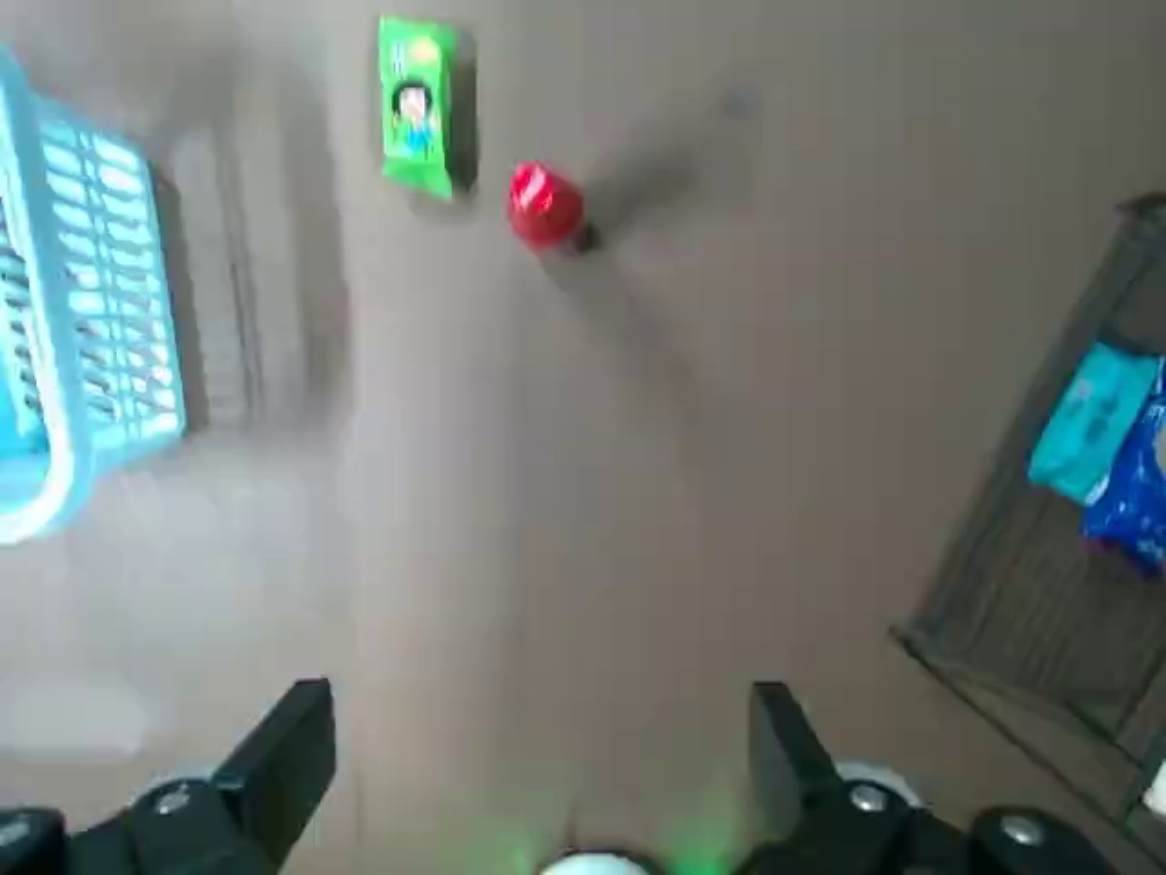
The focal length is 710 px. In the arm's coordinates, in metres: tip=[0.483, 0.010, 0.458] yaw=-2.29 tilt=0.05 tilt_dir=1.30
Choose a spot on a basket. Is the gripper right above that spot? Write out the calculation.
Basket: pixel (75, 400)
Where the gripper would land: (599, 432)
Error right in the picture ≈ -0.324 m
Error up in the picture ≈ 0.044 m
Picture right, in the arm's axes = (cos(yaw), sin(yaw)) = (cos(-2.29), sin(-2.29)) = (-0.659, -0.752)
Picture up, in the arm's axes = (-sin(yaw), cos(yaw)) = (0.752, -0.659)
Move = error right · picture right + error up · picture up = -0.324 · (-0.659, -0.752) + 0.044 · (0.752, -0.659) = (0.247, 0.215) m
New position = tip + move = (0.483, 0.010) + (0.247, 0.215) = (0.730, 0.225) m
Length of the move = √(0.247² + 0.215²) = 0.327 m
Lined up (within 0.02 m)? 0.327 ≥ 0.02, so no
